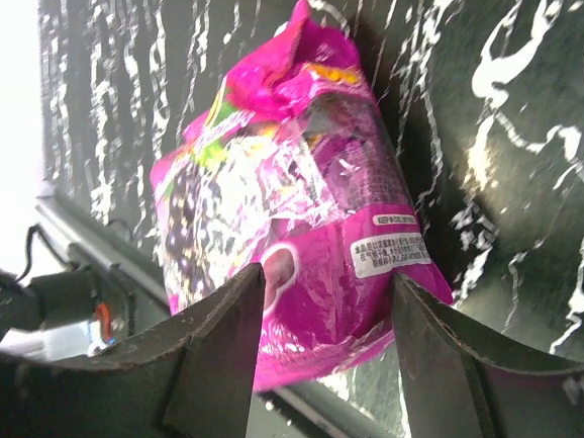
Identify whether the purple candy bag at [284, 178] is left or right of the gripper in the image. Return JSON.
Answer: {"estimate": "left"}
Can you tell how far the purple candy bag is from the camera in inches? A rough figure will do. Return JSON.
Answer: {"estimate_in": 6}
